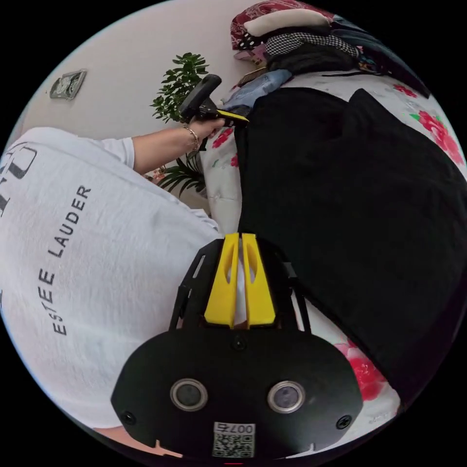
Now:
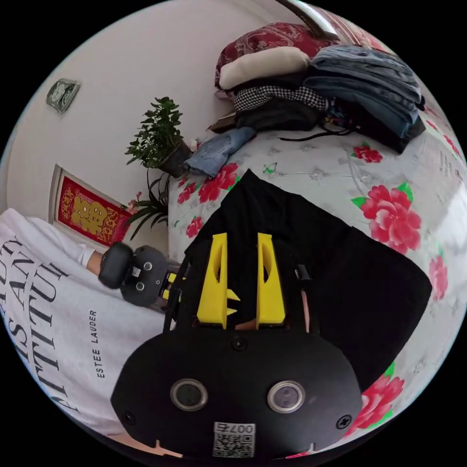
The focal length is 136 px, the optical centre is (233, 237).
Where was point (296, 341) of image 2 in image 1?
on the gripper
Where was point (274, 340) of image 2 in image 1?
on the gripper
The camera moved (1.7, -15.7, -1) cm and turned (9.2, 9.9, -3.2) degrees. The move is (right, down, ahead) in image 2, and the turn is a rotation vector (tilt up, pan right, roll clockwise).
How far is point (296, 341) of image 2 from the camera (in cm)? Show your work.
Match in image 1: it moves with the camera, so can't triangulate
Depth by eye ≈ 4.3 cm
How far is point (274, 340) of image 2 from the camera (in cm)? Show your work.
Match in image 1: it moves with the camera, so can't triangulate
Depth by eye ≈ 4.4 cm
